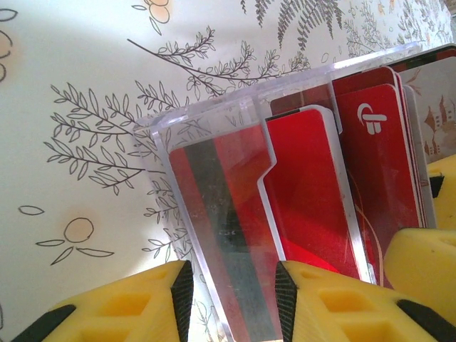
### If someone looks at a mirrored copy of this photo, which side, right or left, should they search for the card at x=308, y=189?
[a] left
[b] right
[a] left

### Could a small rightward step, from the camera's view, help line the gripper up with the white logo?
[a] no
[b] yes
[b] yes

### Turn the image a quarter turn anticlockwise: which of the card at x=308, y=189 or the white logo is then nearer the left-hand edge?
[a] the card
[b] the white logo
[b] the white logo

